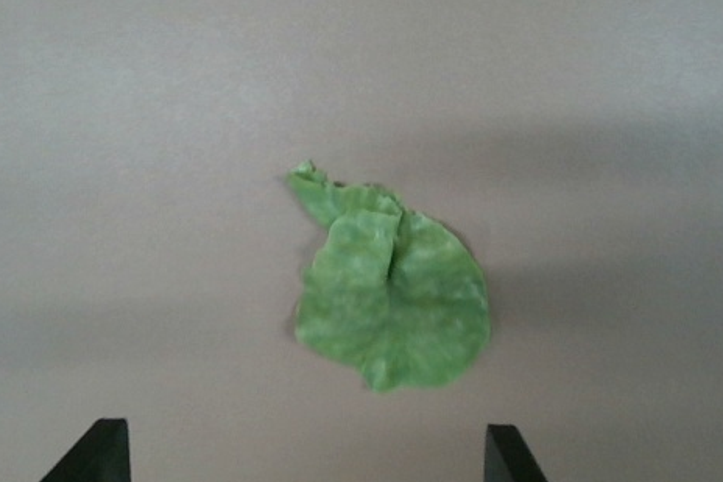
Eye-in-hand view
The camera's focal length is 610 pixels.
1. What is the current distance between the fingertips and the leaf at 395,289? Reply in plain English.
The distance separating the leaf at 395,289 from the fingertips is 183 millimeters.
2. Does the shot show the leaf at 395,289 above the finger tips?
Yes.
